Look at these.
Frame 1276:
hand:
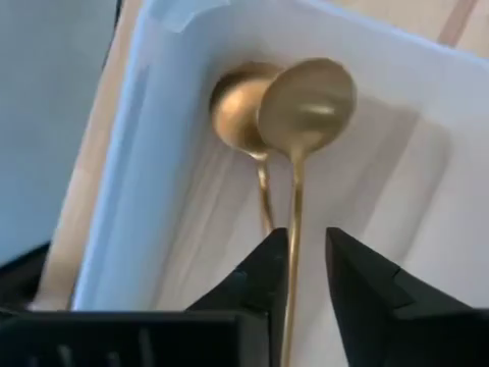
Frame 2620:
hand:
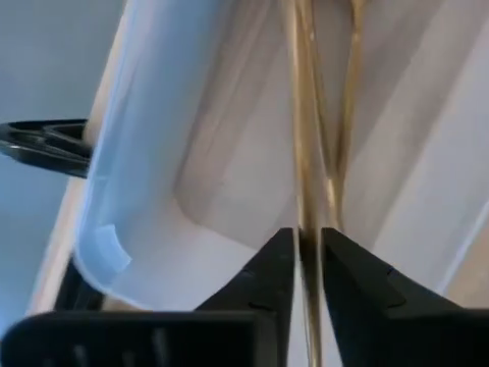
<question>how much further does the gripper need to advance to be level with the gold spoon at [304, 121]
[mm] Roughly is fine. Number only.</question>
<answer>56</answer>
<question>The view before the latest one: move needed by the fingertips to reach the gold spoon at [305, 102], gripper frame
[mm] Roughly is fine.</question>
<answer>0 left, 42 up and 33 forward</answer>
